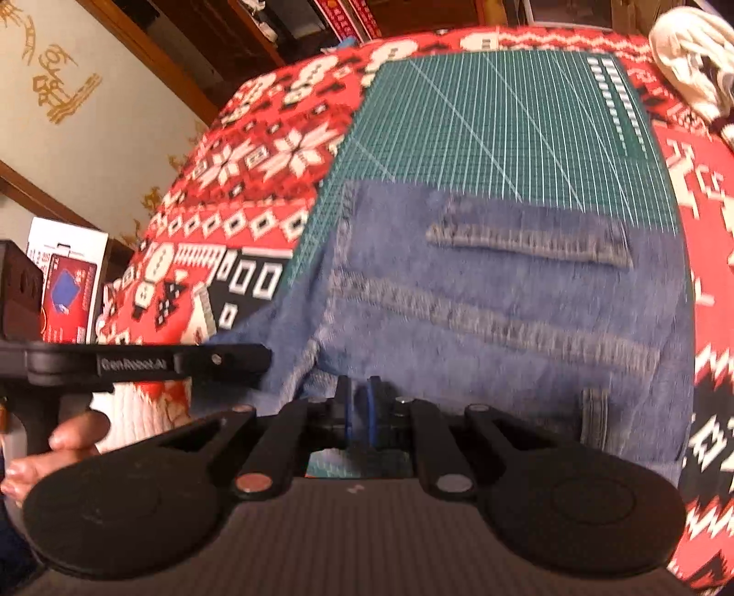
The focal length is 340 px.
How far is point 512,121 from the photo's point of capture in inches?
9.51

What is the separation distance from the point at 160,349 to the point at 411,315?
0.132m

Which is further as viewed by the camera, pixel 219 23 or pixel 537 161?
pixel 219 23

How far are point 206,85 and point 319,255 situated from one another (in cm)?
286.1

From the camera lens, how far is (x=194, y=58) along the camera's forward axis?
1915 mm

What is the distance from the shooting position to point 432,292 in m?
0.183

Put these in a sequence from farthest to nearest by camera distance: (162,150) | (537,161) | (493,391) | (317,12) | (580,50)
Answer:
1. (317,12)
2. (162,150)
3. (580,50)
4. (537,161)
5. (493,391)

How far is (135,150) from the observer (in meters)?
1.054

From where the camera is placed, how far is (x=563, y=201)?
0.196 meters

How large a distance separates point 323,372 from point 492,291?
10.5 centimetres

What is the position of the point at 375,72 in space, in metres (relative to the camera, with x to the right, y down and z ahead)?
(0.027, -0.290, 0.361)

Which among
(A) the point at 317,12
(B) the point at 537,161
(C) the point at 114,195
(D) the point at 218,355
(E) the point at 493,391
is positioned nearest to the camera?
(E) the point at 493,391

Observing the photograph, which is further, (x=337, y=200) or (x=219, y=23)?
(x=219, y=23)

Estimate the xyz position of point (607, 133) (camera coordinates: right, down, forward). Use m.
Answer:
(0.207, -0.138, 0.196)

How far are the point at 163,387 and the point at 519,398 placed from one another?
312 mm

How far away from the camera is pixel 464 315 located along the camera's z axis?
17.1cm

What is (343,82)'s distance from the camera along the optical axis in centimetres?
38.2

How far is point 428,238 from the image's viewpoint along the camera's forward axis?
195mm

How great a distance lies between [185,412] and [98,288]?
964 mm

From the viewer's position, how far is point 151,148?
1.114 m

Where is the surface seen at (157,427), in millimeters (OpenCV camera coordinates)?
(-193, 124, 278)

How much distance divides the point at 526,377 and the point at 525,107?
241 millimetres

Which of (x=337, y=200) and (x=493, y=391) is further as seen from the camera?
(x=337, y=200)
